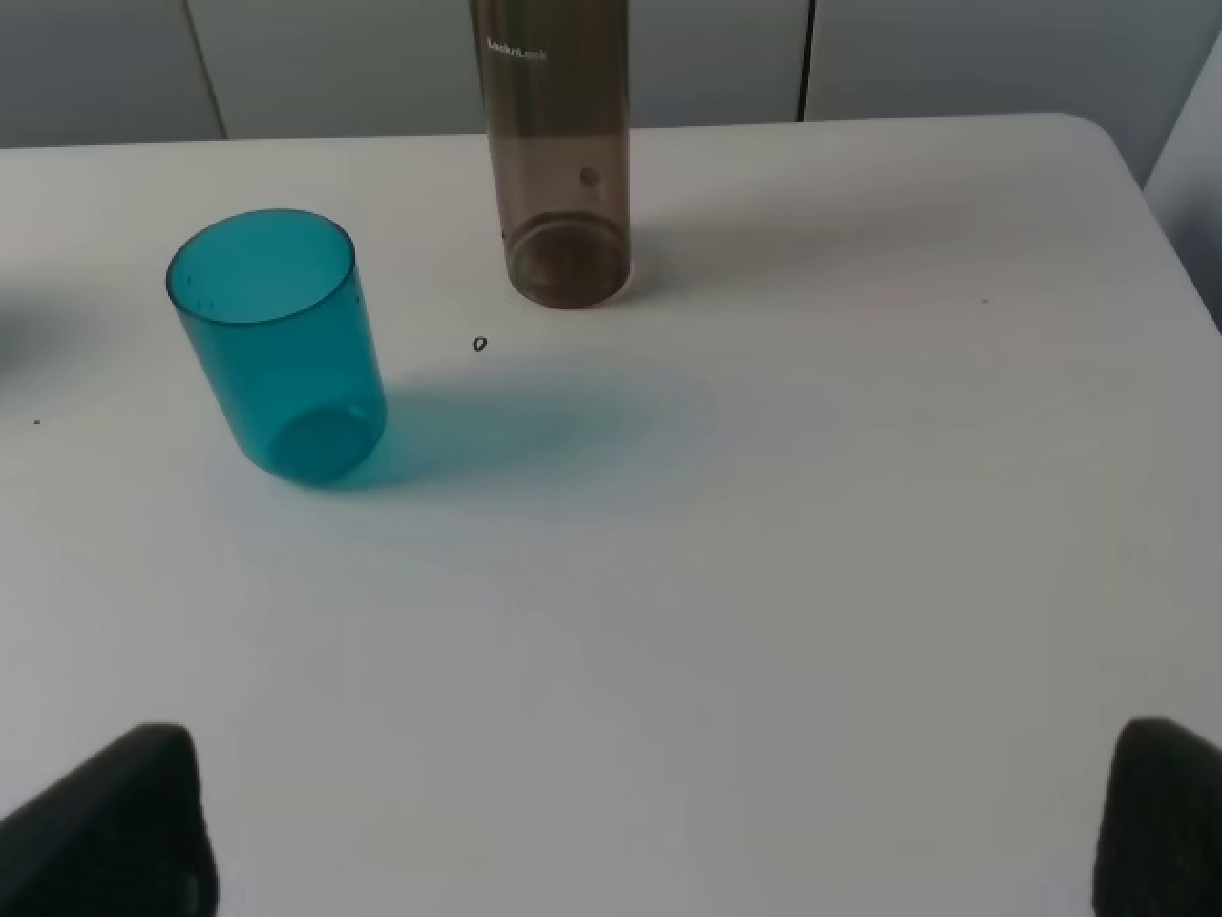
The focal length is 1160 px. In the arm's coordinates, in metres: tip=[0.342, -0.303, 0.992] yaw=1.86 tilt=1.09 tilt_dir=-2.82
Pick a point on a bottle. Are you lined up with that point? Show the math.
Bottle: at (554, 56)
Going straight down, the gripper lands: below the image
Offset right in the image: about -0.024 m
Offset up in the image: about 0.372 m
Image right, in the arm's axes = (cos(yaw), sin(yaw)) = (cos(1.86), sin(1.86)) = (-0.285, 0.958)
Image up, in the arm's axes = (-sin(yaw), cos(yaw)) = (-0.958, -0.285)
Move = offset right * image right + offset up * image up = -0.024 * (-0.285, 0.958) + 0.372 * (-0.958, -0.285) = (-0.350, -0.129) m
Target = tip + move = (0.342, -0.303) + (-0.350, -0.129) = (-0.008, -0.432) m
Distance to move = sqrt((-0.350)^2 + (-0.129)^2) = 0.373 m
Lined up (within 0.02 m)? 0.373 >= 0.02, so no
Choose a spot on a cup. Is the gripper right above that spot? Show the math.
Cup: at (264, 287)
Going straight down, the gripper lands: below the image
Offset right in the image: about -0.149 m
Offset up in the image: about 0.320 m
Image right, in the arm's axes = (cos(yaw), sin(yaw)) = (cos(1.86), sin(1.86)) = (-0.285, 0.958)
Image up, in the arm's axes = (-sin(yaw), cos(yaw)) = (-0.958, -0.285)
Move = offset right * image right + offset up * image up = -0.149 * (-0.285, 0.958) + 0.320 * (-0.958, -0.285) = (-0.264, -0.234) m
Target = tip + move = (0.342, -0.303) + (-0.264, -0.234) = (0.078, -0.537) m
Distance to move = sqrt((-0.264)^2 + (-0.234)^2) = 0.353 m
Lined up (within 0.02 m)? 0.353 >= 0.02, so no
